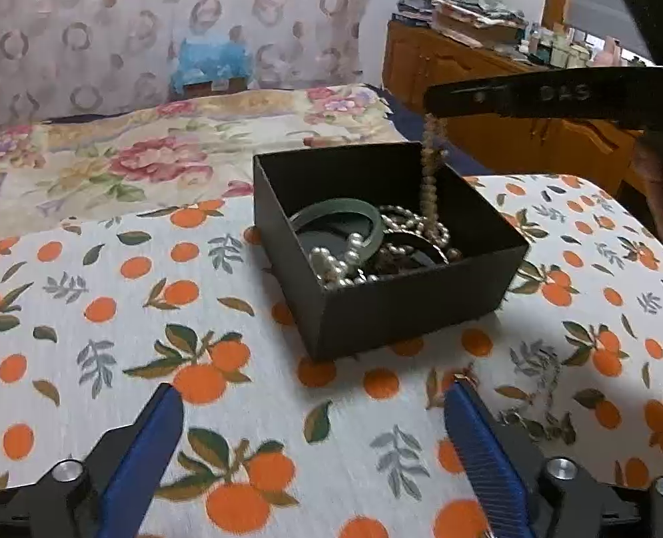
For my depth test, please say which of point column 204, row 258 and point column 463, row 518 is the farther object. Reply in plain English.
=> Point column 204, row 258 lies farther out.
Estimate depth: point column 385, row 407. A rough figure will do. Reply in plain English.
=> It's roughly 195 millimeters from the lens.
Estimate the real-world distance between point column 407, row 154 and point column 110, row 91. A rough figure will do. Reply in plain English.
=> My estimate is 1929 millimeters.
